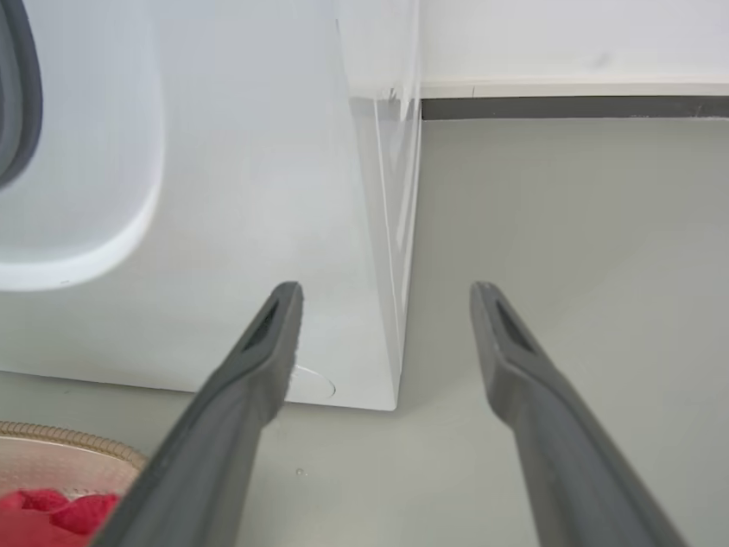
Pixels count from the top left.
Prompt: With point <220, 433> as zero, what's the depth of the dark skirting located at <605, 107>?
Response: About 66.4cm

